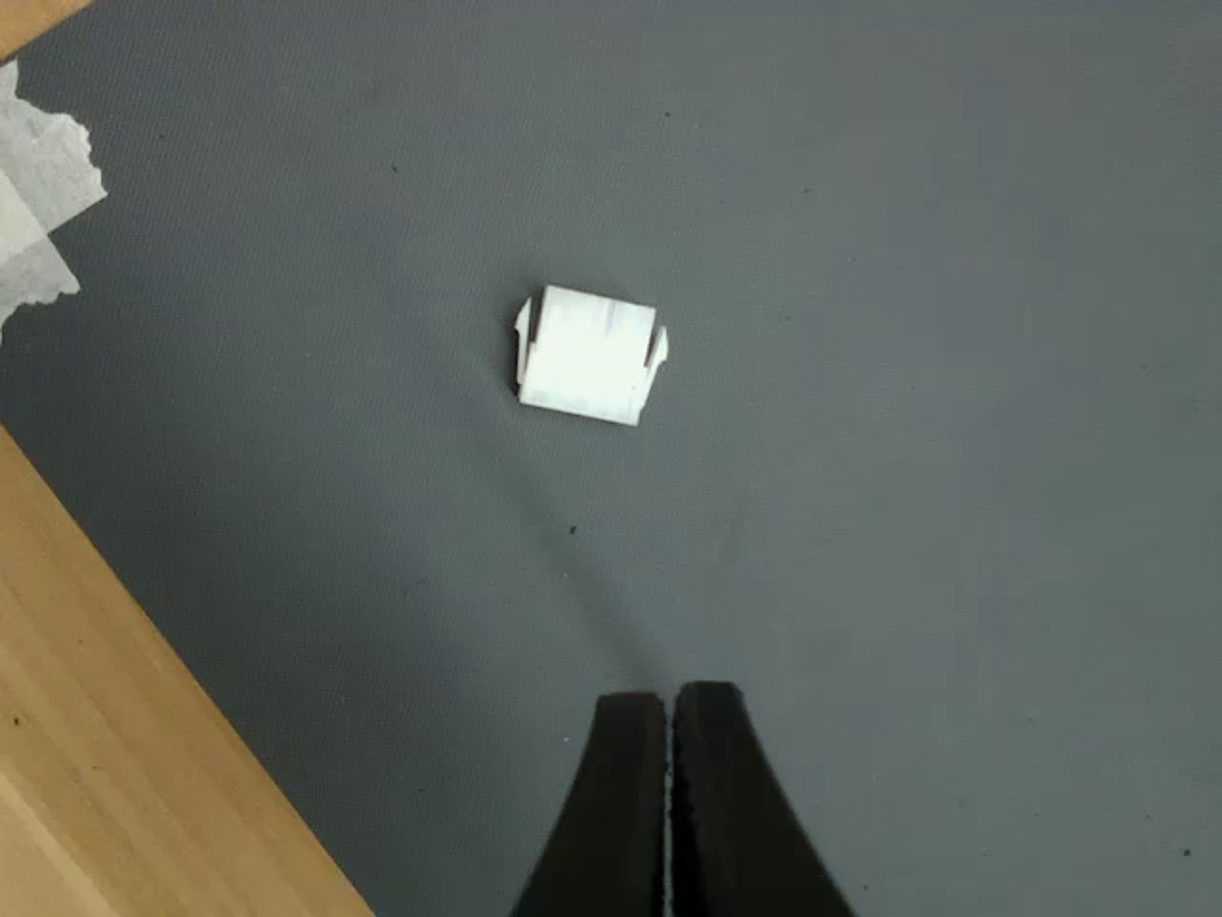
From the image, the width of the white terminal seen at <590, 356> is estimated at 2.9 cm.
